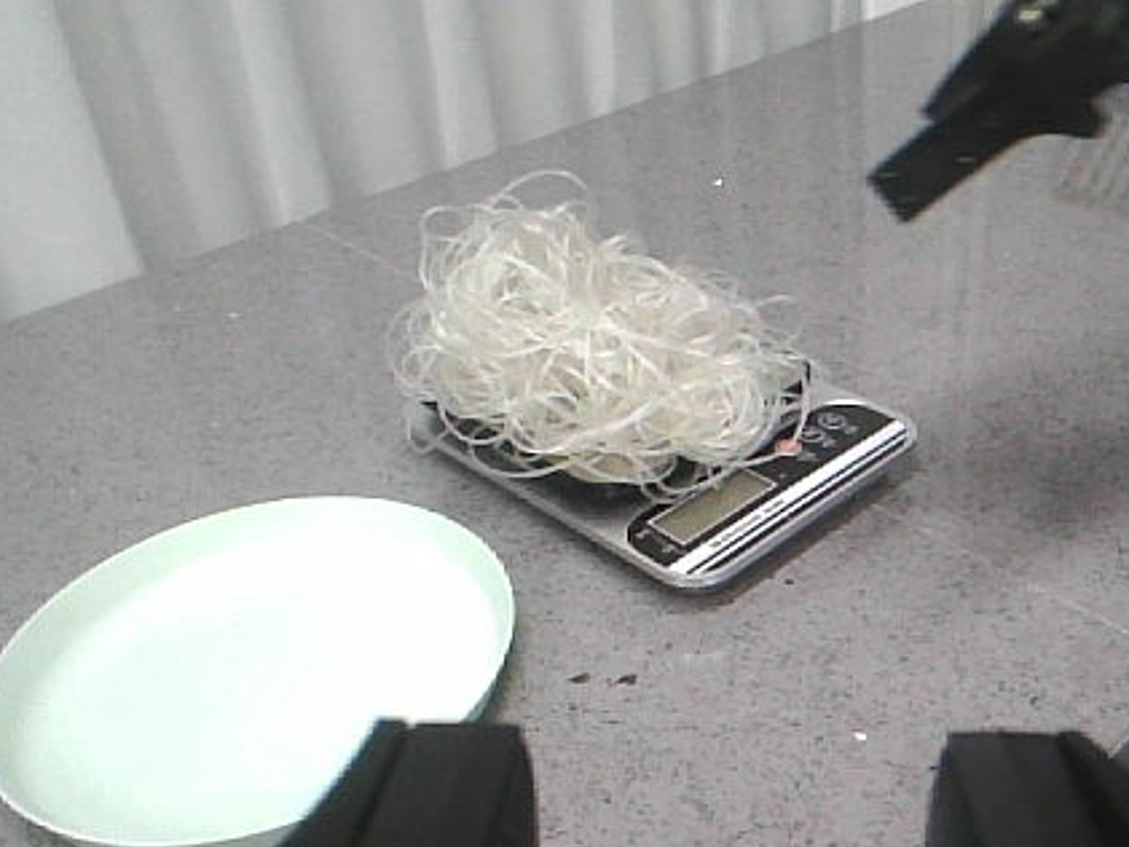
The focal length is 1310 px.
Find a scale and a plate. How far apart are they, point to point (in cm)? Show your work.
Scale: pixel (693, 542), depth ≈ 50.7 cm
Plate: pixel (197, 687), depth ≈ 48.1 cm
Offset in the image plane ≈ 18.7 cm
Depth offset = 50.7 − 48.1 = 2.6 cm
Distance = √(offset in the image plane² + depth offset²) = √(18.7² + 2.6²) = 18.9 cm
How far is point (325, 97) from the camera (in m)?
0.848
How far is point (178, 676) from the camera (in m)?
0.487
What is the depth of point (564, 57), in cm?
97.2
